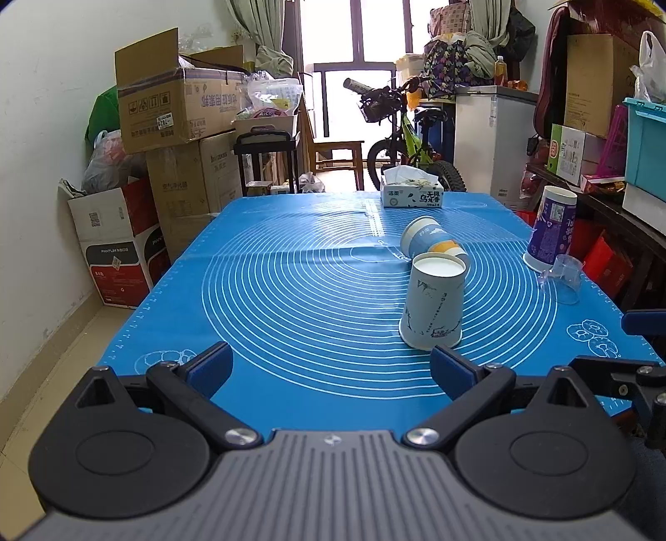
Query: Give the pixel coordinates of the tall purple cup. Return JSON.
Result: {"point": [549, 226]}
Query: Roughly how far is the spot at pixel x=447, y=50 from the spot at pixel x=369, y=80 in the actual scene? Give it in millimeters. Return JSON.
Result: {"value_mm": 1270}
Query: Find the blue mat and give the pixel. Return JSON.
Result: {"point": [292, 291]}
Query: How far is the tissue box from me, looking through this camera? Give it in millimeters. Return JSON.
Result: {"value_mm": 637}
Query: Point to the white cabinet, then give the depth in millimeters. Return JSON.
Result: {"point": [495, 136], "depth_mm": 1285}
